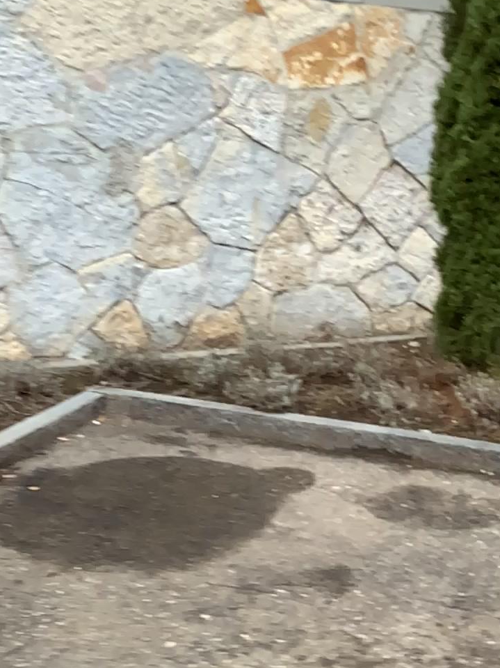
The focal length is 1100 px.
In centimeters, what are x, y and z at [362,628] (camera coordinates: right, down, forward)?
(29, 74, 285)

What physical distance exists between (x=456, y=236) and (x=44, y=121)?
1.84 metres

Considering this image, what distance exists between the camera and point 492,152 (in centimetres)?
402

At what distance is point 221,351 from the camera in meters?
4.75

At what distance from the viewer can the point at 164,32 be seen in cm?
483

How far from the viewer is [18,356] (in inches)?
181

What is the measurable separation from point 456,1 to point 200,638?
2536 mm

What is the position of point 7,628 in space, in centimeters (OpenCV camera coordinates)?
(-58, 71, 279)

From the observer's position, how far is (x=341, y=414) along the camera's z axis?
14.6ft

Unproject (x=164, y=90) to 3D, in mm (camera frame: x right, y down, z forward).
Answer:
(-385, -1091, 4897)

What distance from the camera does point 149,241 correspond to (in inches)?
196

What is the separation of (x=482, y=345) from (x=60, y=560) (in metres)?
1.89

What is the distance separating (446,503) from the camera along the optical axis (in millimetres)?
3694

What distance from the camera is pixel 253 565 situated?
3.20 metres

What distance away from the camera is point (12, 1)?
4556mm
